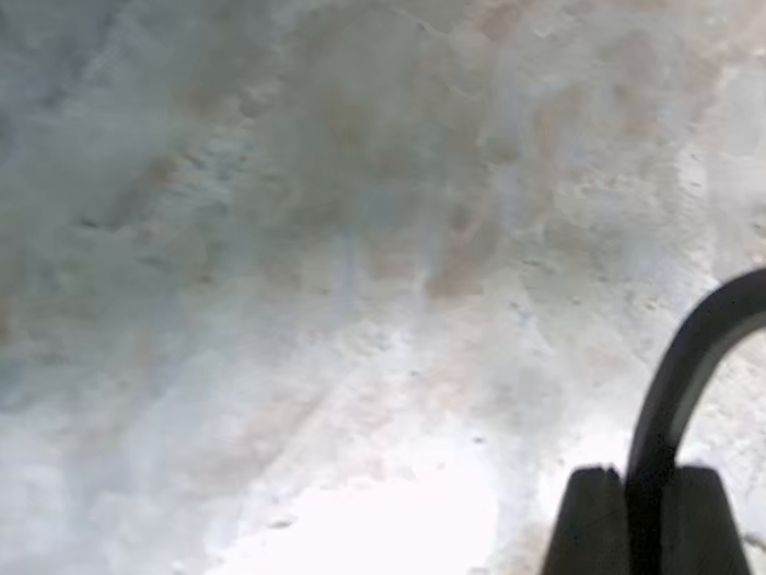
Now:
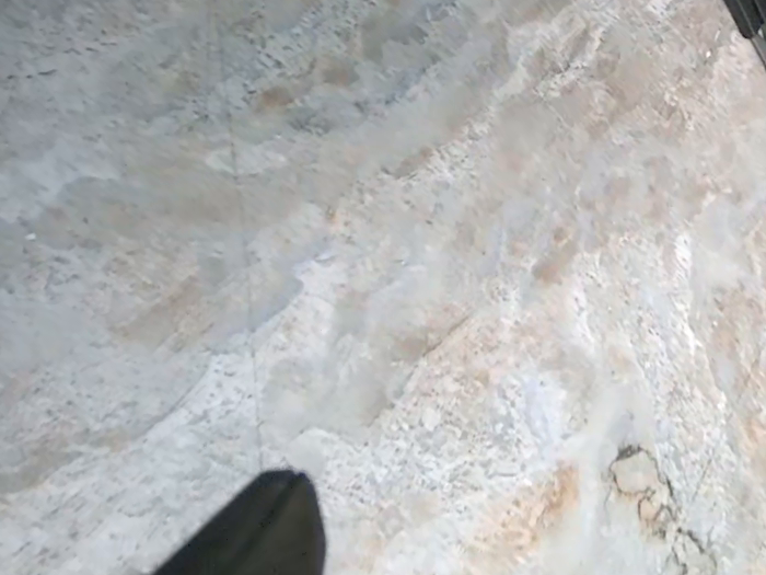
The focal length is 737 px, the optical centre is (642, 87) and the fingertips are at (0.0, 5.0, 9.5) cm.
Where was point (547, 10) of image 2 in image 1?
out of view
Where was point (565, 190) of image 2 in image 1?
[457, 145]
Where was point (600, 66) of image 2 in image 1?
out of view
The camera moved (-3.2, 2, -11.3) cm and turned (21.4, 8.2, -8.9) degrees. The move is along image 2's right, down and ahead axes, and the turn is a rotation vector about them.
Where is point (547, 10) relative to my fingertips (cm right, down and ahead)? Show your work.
Same point in image 1: out of view, so can't triangulate
Estimated depth ≈ 23.4 cm
Right of the camera = (x − centre x) × depth ÷ focal length = (547 − 642) × 23.4 ÷ 737 = -3.0 cm
Down from the camera = (y − centre y) × depth ÷ focal length = (10 − 87) × 23.4 ÷ 737 = -2.4 cm
From the fingertips = (right, down, depth) − fingertips = (-3.0, -2.4, 23.4) − (0.0, 5.0, 9.5) = (-3.0, -7.4, 13.9) cm
Is that point where the fingertips would close? no
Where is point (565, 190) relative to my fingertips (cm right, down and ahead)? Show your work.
Same point in image 1: (457, 145)
Lens distortion: small
Without the rotation = (457, 145) rotated by (-21.4, -8.2, 8.9) degrees = (282, 410)
Shift in x = 282 − 565 = -283 px
Pixels from centre = 282 − 642 = -360 px
Depth = (focal length × move right − pixels from centre × move ahead) ÷ shift = (737 × (-3.2) − (-360) × (-11.3)) ÷ (-283) = (-2358.4 − 4068) ÷ (-283) = -6426.4 ÷ (-283) = 22.7 cm
Right of the camera ≈ -2.4 cm
Down from the camera ≈ 3.0 cm
From the fingertips = (right, down, depth) − fingertips = (-2.4, 3.0, 22.7) − (0.0, 5.0, 9.5) = (-2.4, -2.0, 13.2) cm
Is that point where the fingertips would close? no
